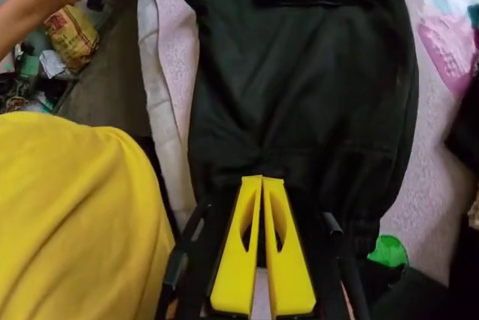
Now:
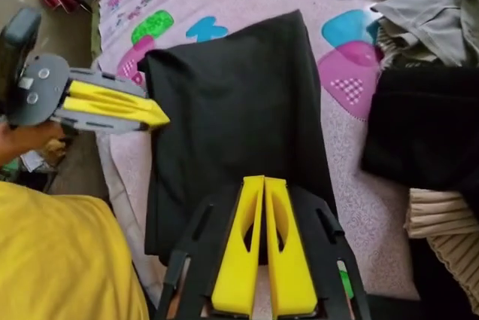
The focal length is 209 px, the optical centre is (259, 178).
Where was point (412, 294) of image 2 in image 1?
[444, 280]
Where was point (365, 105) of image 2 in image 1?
[459, 81]
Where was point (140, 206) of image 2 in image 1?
[184, 119]
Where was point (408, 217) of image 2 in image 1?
[476, 206]
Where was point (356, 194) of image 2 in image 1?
[432, 166]
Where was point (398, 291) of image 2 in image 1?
[435, 273]
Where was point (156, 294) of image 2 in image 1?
[187, 221]
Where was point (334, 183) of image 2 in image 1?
[415, 148]
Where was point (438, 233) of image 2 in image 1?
out of view
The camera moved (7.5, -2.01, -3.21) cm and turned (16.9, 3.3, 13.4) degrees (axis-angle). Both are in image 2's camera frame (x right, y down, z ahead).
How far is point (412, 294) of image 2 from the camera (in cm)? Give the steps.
Same point in image 1: (444, 280)
Lens distortion: too large to triangulate
Estimated depth ≈ 20.7 cm
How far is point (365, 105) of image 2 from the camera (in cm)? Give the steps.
Same point in image 1: (459, 81)
Lens distortion: too large to triangulate
Estimated depth ≈ 27.2 cm
